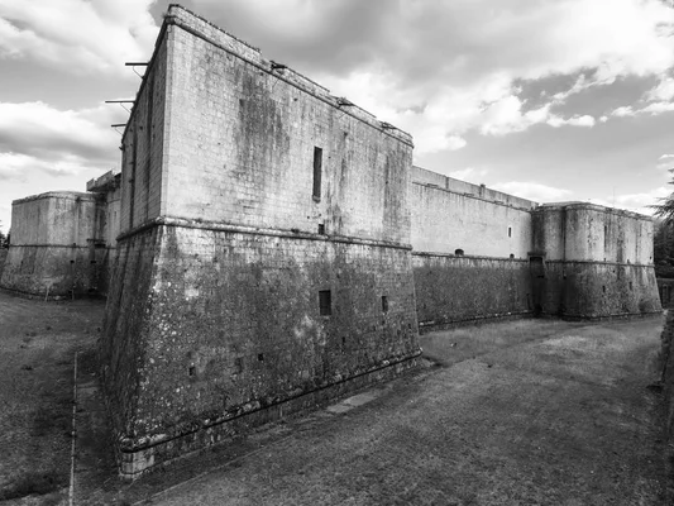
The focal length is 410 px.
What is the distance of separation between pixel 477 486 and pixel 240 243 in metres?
6.81

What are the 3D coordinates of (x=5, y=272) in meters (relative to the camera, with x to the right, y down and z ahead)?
(-23.61, 1.40, 28.13)

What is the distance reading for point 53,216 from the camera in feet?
84.9

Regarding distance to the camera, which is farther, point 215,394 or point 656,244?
point 656,244

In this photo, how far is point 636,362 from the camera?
1674cm

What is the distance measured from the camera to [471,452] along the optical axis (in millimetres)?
8568

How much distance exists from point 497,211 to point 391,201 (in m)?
13.9

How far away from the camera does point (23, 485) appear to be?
6.56m

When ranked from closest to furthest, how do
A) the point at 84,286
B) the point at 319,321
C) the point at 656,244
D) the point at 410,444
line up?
the point at 410,444, the point at 319,321, the point at 84,286, the point at 656,244

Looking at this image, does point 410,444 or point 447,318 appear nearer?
point 410,444

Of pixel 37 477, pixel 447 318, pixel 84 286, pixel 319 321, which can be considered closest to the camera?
pixel 37 477

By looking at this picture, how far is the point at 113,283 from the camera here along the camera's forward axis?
13.5 meters

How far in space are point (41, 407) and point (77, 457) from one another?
9.86ft

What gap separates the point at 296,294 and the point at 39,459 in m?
6.30

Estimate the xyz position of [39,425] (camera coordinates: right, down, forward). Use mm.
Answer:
(-6568, 3814, 8751)

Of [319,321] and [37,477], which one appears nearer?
[37,477]

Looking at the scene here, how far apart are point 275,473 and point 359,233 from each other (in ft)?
26.5

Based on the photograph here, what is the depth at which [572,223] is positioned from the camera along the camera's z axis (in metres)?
28.4

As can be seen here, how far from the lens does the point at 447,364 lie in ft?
51.0

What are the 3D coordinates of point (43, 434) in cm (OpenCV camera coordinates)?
(-625, 387, 844)

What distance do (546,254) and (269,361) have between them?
84.4 feet

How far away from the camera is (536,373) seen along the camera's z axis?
47.8 feet

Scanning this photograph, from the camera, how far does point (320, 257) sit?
11.9m
